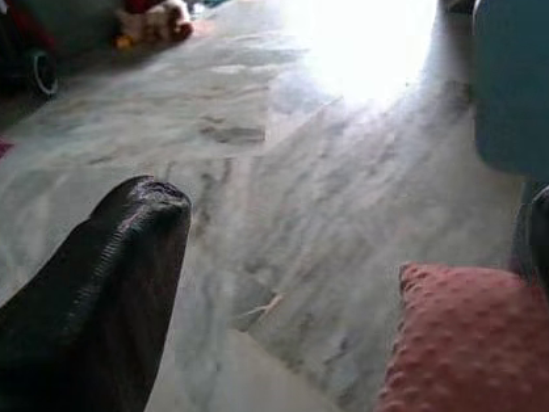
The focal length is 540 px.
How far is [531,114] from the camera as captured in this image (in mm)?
442

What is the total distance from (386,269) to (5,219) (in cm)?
84.5

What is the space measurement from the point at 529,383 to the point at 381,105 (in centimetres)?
98.1

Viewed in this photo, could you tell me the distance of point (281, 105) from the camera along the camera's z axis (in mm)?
1390

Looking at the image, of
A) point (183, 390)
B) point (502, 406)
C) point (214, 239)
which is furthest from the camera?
point (214, 239)

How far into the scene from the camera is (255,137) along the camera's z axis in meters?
1.313

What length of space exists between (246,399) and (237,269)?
0.253 m

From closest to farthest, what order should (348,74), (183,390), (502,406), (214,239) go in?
(502,406) → (183,390) → (214,239) → (348,74)

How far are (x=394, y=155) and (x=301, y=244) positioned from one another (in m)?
0.317

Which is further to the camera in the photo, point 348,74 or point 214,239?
point 348,74

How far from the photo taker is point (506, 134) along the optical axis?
0.460 m

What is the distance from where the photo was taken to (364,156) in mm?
1203

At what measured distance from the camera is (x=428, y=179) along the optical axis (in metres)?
1.125

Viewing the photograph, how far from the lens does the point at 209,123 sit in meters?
1.382

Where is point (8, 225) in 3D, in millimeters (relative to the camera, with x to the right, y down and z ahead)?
(-576, 40, 1234)

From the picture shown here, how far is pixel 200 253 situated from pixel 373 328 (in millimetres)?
376

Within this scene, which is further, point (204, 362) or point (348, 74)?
point (348, 74)

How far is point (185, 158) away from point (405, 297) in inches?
33.27

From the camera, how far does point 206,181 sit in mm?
1229

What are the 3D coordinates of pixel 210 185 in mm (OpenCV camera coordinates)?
(-138, -47, 1216)

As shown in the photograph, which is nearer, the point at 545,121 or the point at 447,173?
the point at 545,121

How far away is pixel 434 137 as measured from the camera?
121.3 centimetres

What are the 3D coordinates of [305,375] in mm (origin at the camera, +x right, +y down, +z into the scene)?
(52, 274, 880)
